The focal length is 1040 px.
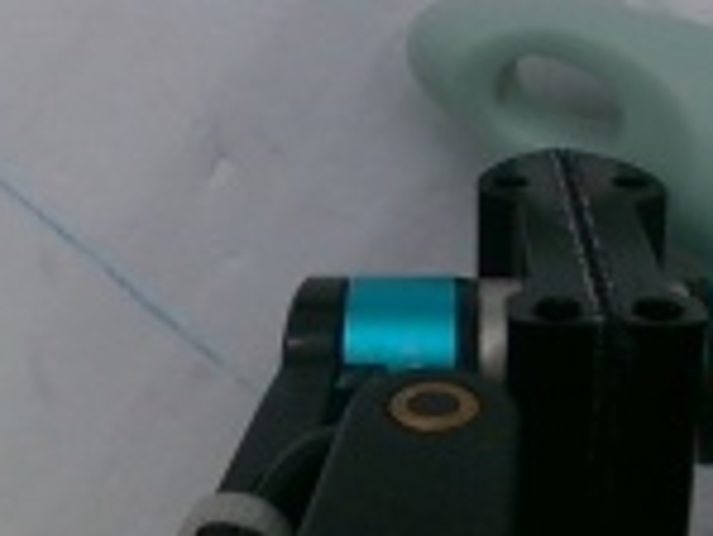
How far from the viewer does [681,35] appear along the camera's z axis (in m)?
0.092

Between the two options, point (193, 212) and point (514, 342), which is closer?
point (514, 342)

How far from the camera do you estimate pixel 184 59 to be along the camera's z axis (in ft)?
0.411

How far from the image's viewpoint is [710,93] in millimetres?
90

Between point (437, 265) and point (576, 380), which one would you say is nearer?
point (576, 380)

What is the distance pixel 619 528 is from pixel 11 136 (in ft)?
0.296

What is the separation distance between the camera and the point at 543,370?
0.073m

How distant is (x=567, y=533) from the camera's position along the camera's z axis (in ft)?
0.245

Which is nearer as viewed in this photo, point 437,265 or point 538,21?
point 538,21

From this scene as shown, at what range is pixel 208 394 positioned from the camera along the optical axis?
0.129m

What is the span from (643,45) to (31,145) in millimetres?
76

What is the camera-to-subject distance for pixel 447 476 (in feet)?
0.203

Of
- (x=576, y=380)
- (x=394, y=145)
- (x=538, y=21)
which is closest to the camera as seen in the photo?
(x=576, y=380)

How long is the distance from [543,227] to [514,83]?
0.032 m

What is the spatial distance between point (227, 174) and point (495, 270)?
0.043 m

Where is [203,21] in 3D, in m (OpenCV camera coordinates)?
(-0.018, -0.029, 0.124)

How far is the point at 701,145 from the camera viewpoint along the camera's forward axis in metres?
0.091

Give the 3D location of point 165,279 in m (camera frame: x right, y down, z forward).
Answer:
(-0.023, 0.001, 0.128)

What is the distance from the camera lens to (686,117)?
9.1 centimetres

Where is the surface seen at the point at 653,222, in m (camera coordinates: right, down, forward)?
(0.026, -0.004, 0.088)

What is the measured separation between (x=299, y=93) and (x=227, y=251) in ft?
0.068

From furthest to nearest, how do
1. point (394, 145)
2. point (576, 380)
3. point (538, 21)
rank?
point (394, 145) > point (538, 21) > point (576, 380)

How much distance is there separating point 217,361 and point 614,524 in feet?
0.212
